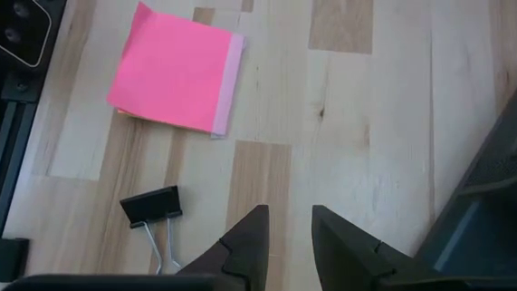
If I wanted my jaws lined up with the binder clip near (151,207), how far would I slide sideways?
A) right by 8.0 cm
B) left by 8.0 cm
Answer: B) left by 8.0 cm
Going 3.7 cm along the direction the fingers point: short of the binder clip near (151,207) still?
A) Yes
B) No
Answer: A) Yes
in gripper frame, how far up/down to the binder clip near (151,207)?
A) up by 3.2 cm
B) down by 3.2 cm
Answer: B) down by 3.2 cm
